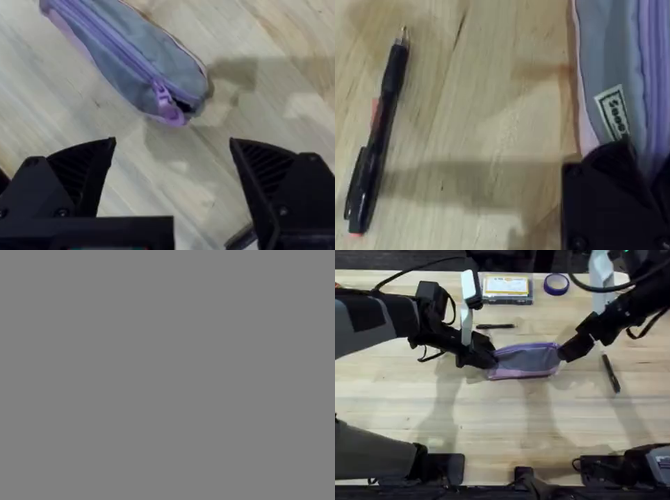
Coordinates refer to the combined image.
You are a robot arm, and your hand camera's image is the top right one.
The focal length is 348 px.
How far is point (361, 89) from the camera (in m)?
0.242
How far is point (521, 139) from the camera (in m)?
0.249
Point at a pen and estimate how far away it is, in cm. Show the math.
Pixel: (377, 130)
Edge pixels: (353, 233), (404, 27)
Size in pixels = √((404 − 353)² + (233 − 27)²) = 212 px
Actual size ≈ 14.6 cm
Distance from the camera = focal length × actual size / size in pixels = 348 × 14.6 / 212 = 24.0 cm
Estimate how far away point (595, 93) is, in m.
0.201
